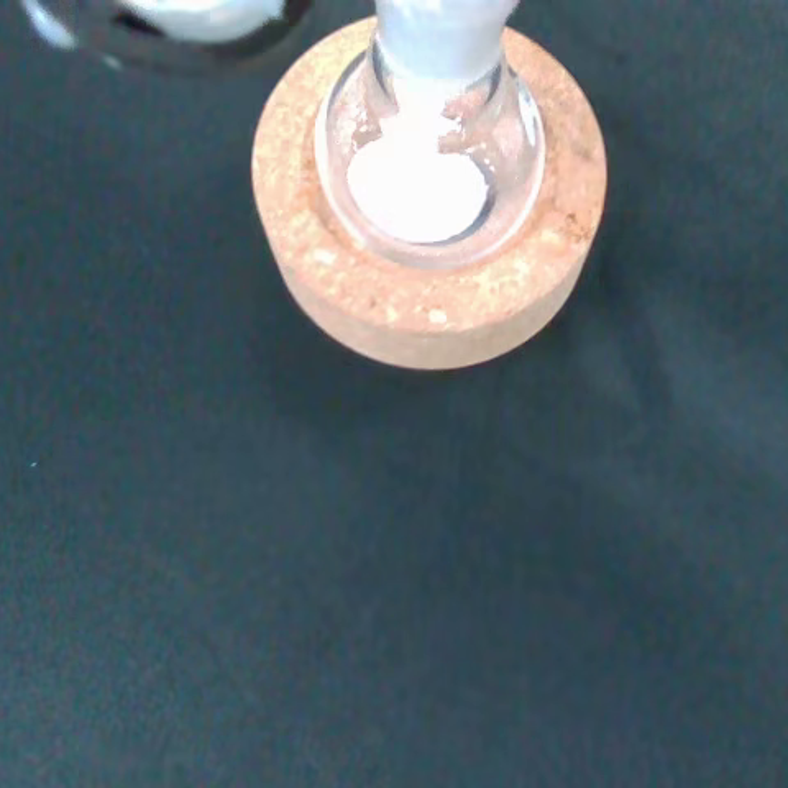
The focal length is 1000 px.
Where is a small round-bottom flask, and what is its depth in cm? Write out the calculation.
Location: (430, 146)
Edge pixels: (316, 134), (542, 134)
Apparent size = 542 - 316 = 226 px
Physical size: about 5.0 cm
Depth = focal length * physical size / apparent size = 1000 * 5.0 / 226 = 22.1 cm
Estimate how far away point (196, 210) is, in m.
0.246
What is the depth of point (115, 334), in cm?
23.6
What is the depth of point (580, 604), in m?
0.229
